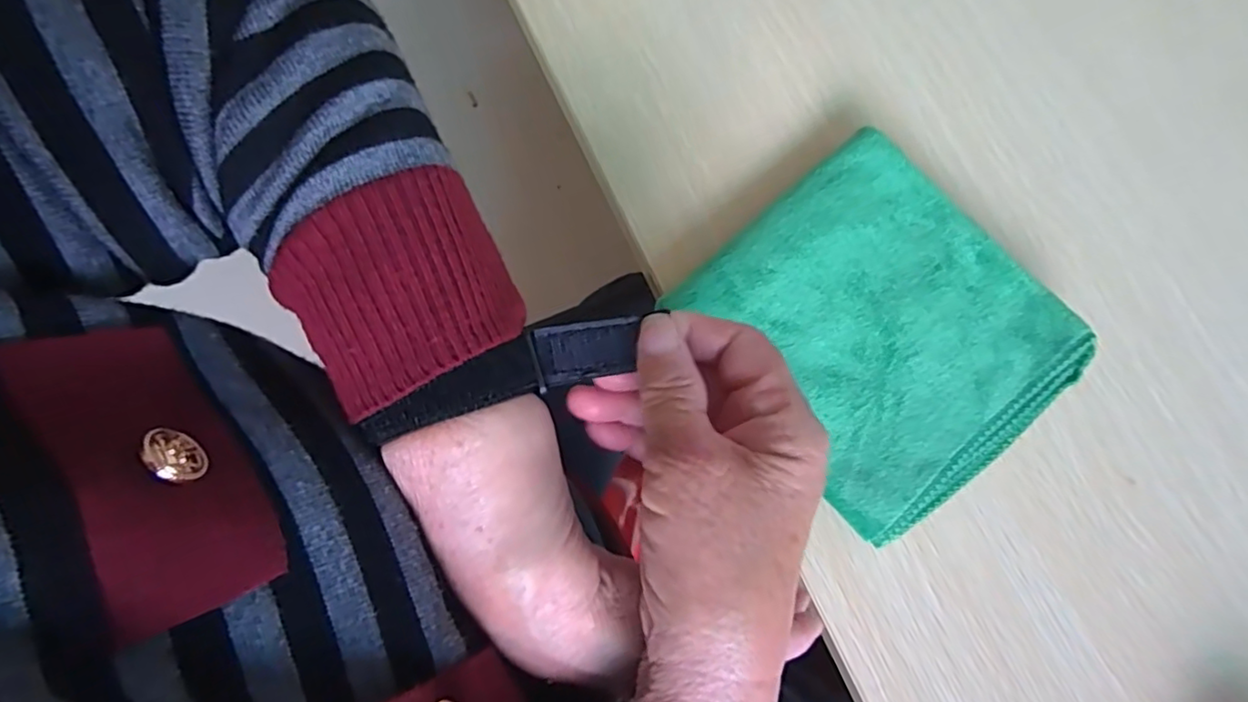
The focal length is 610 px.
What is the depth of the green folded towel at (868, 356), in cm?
33.0
